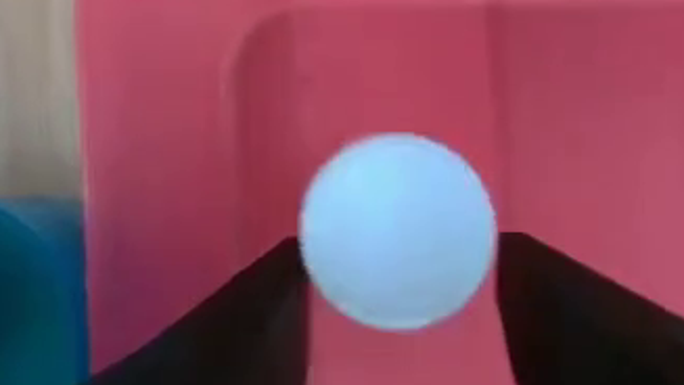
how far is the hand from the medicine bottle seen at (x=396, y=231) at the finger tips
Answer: I estimate 0.9 in.
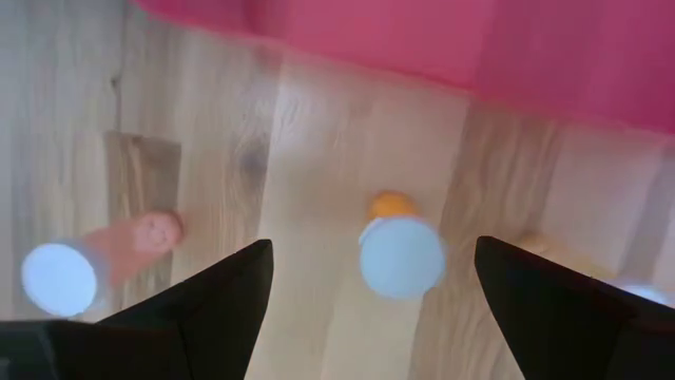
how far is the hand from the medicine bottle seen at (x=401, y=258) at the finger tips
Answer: I estimate 0.4 in.
